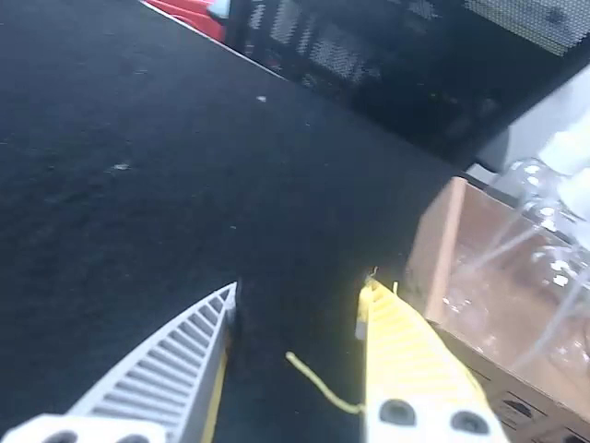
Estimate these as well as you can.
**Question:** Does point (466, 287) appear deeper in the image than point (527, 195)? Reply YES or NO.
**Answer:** YES

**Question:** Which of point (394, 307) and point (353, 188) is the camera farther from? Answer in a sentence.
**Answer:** I'd go with point (353, 188).

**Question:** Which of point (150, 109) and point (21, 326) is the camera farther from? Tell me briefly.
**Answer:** Looks like point (150, 109).

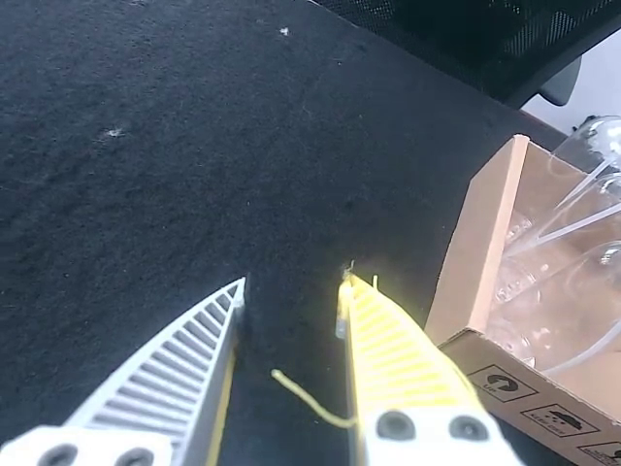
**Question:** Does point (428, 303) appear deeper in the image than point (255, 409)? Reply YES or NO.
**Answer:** YES

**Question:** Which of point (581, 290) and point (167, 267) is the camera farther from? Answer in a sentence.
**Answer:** I'd go with point (581, 290).

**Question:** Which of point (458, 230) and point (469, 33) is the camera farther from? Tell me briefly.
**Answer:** Looks like point (469, 33).

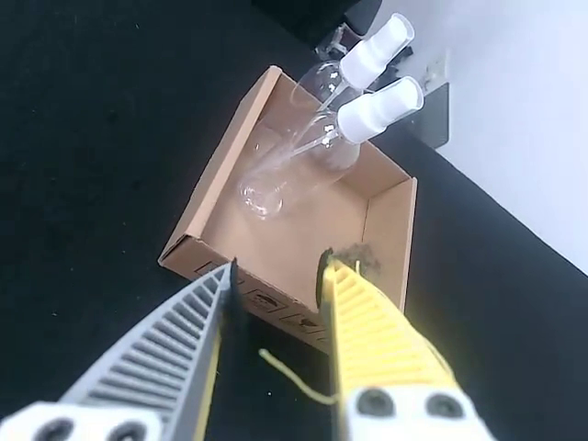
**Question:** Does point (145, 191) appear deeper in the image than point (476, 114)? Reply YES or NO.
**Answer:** NO

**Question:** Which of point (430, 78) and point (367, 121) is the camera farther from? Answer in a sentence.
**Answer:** I'd go with point (430, 78).

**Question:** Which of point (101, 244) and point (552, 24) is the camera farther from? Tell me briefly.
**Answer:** Looks like point (552, 24).

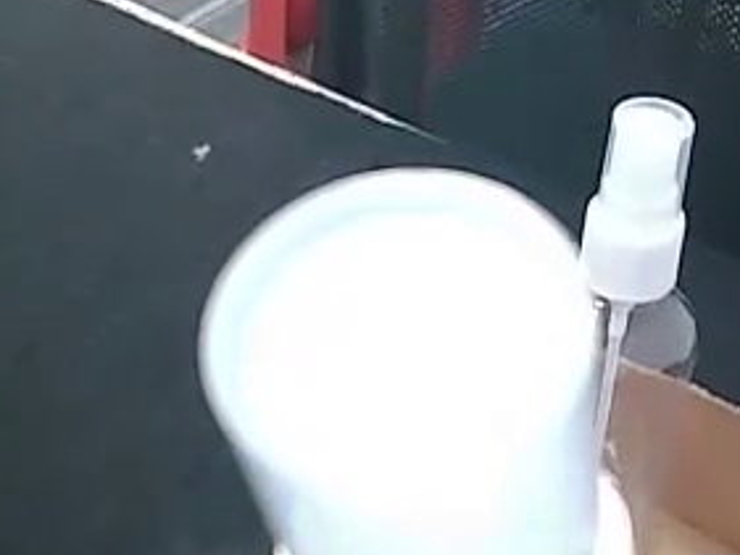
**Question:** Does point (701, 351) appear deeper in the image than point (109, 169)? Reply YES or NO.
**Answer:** NO

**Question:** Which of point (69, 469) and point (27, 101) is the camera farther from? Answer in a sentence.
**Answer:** I'd go with point (27, 101).

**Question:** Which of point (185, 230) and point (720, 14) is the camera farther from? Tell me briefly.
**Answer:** Looks like point (720, 14).

